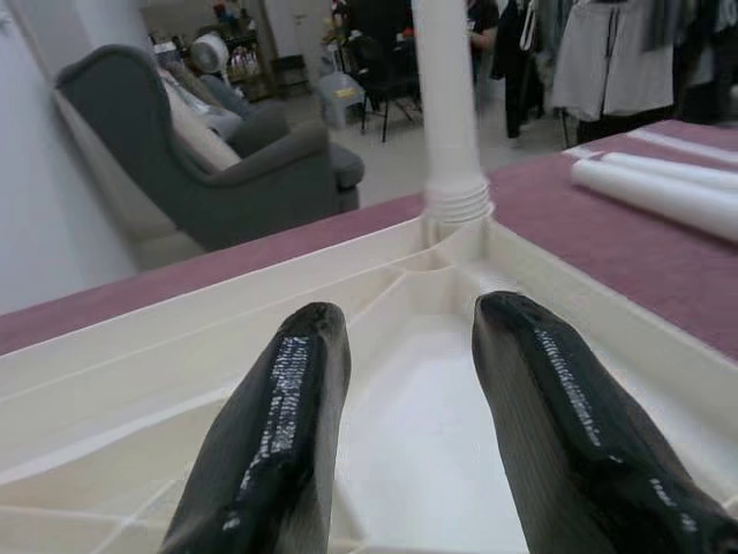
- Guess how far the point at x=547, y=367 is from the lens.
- 0.068m
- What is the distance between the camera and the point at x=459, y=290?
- 0.309m
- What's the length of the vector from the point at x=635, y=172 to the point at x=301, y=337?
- 0.426m
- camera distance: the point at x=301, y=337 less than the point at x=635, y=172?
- yes
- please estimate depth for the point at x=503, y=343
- 0.082m
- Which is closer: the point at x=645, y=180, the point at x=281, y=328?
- the point at x=281, y=328
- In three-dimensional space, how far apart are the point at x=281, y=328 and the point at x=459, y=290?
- 0.240m
